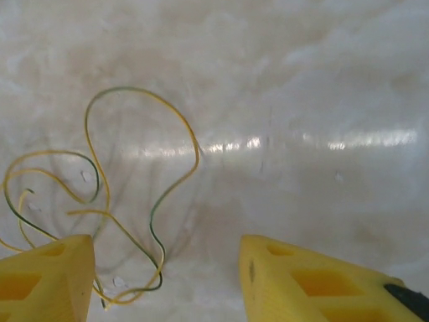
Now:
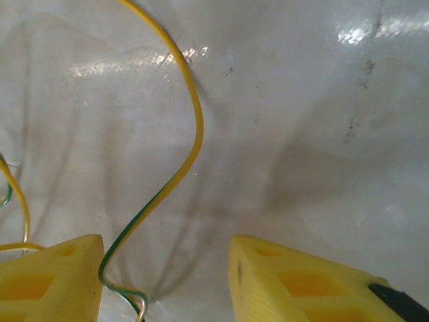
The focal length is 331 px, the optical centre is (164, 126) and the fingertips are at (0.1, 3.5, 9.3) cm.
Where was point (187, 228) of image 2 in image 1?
[188, 215]
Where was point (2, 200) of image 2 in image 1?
[88, 201]
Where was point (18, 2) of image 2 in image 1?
[118, 101]
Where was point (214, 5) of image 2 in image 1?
[206, 111]
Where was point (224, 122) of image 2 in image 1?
[208, 162]
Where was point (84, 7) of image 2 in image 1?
[149, 106]
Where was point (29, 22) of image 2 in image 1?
[122, 110]
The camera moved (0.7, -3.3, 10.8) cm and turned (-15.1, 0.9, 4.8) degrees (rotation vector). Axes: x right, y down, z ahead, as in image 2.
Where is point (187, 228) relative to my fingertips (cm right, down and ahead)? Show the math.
In image 1: (188, 215)
Lens distortion: small
With the camera's turn undone = (188, 215) rotated by (15.1, -0.9, -4.8) degrees = (186, 124)
Shift in y = 124 - 228 = -104 px
Pixels from centre = 124 - 126 = -2 px
Depth = (focal length · move down - pixels from centre · move ahead) / shift = (331 · (-3.3) - (-2) · 10.8) / (-104) = (-1092.3 - (-21.6)) / (-104) = -1070.7 / (-104) = 10.3 cm
Right of the camera = (x - centre x) · depth / focal length = (187 - 164) · 10.3 / 331 = 0.7 cm
Down from the camera = (y - centre y) · depth / focal length = (228 - 126) · 10.3 / 331 = 3.2 cm
Offset = (right, down, depth) - fingertips = (0.7, 3.2, 10.3) - (0.1, 3.5, 9.3) = (0.6, -0.3, 1.0) cm
Between the fingers? maybe
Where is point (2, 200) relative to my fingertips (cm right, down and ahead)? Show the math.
In image 1: (88, 201)
Lens distortion: small
With the camera's turn undone = (88, 201) rotated by (15.1, -0.9, -4.8) degrees = (87, 119)
Shift in x = 87 - 2 = 85 px
Pixels from centre = 87 - 164 = -77 px
Depth = (focal length · move right - pixels from centre · move ahead) / shift = (331 · 0.7 - (-77) · 10.8) / 85 = (231.7 - (-831.6)) / 85 = 1063.3 / 85 = 12.5 cm
Right of the camera = (x - centre x) · depth / focal length = (2 - 164) · 12.5 / 331 = -6.1 cm
Down from the camera = (y - centre y) · depth / focal length = (200 - 126) · 12.5 / 331 = 2.8 cm
Offset = (right, down, depth) - fingertips = (-6.1, 2.8, 12.5) - (0.1, 3.5, 9.3) = (-6.2, -0.7, 3.2) cm
Between the fingers? no
